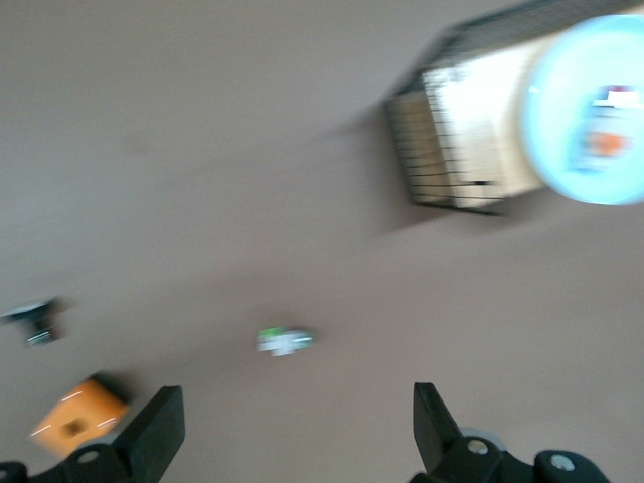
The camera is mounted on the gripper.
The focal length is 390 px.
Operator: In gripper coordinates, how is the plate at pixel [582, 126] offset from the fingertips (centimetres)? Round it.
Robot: 27 centimeters right, 16 centimeters up, 24 centimeters forward
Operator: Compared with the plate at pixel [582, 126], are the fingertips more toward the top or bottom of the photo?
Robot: bottom
